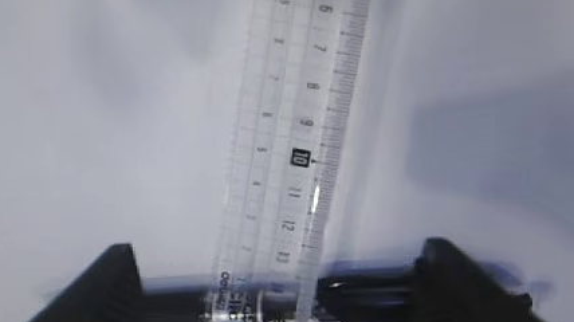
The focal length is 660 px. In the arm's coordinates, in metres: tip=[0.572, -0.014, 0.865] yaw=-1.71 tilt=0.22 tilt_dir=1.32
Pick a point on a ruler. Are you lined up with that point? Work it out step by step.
Ruler: at (305, 94)
Spot straight below the gripper: (317, 126)
Error right in the picture: about -0.004 m
Error up in the picture: about 0.008 m
Picture right, in the arm's axes = (cos(yaw), sin(yaw)) = (cos(-1.71), sin(-1.71)) = (-0.139, -0.990)
Picture up, in the arm's axes = (-sin(yaw), cos(yaw)) = (0.990, -0.139)
Move = error right * picture right + error up * picture up = -0.004 * (-0.139, -0.990) + 0.008 * (0.990, -0.139) = (0.008, 0.003) m
Goal = tip + move = (0.572, -0.014) + (0.008, 0.003) = (0.580, -0.011) m
Length of the move = sqrt(0.008^2 + 0.003^2) = 0.009 m
Lined up (within 0.02 m)? 0.009 < 0.02, so yes
